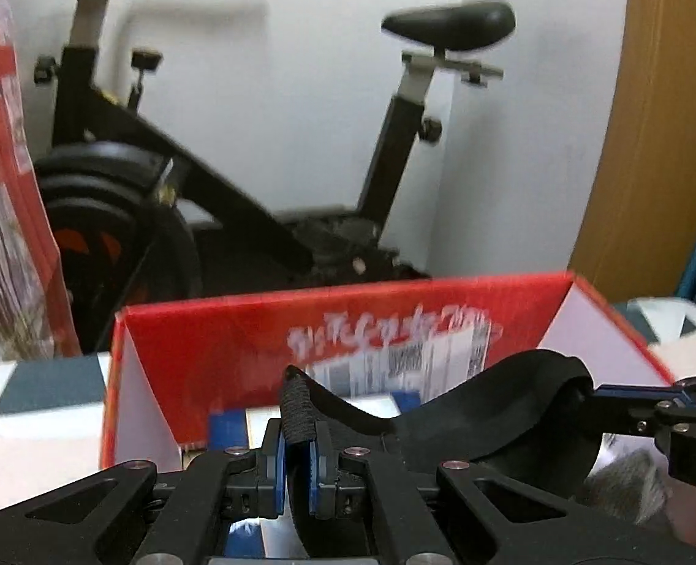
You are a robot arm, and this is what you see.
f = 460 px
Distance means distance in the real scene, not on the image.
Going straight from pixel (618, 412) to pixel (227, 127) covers 96.1 centimetres.
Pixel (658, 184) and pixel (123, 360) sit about 77.2 centimetres from each other.
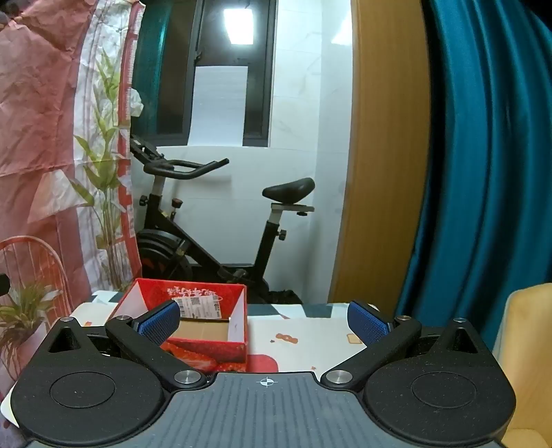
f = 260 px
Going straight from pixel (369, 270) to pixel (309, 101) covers 93.9 centimetres.
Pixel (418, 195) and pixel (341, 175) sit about 31.0 centimetres from each other.
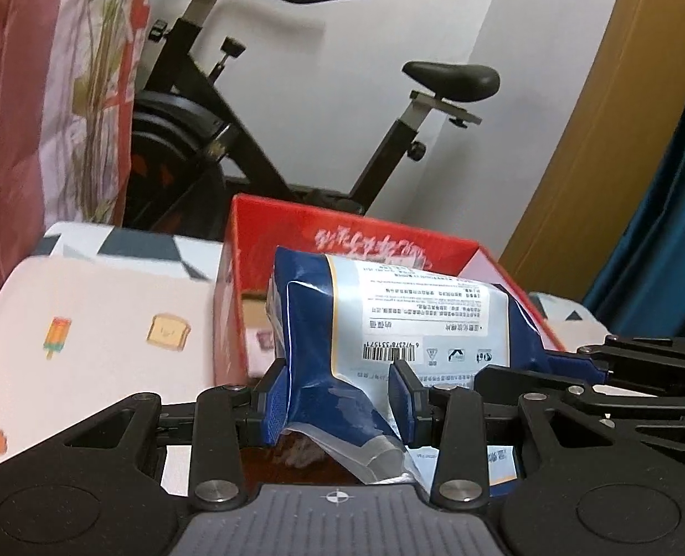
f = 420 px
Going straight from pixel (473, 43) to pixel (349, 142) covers 51.6 centimetres.
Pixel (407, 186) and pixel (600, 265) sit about 68.6 centimetres from each other.
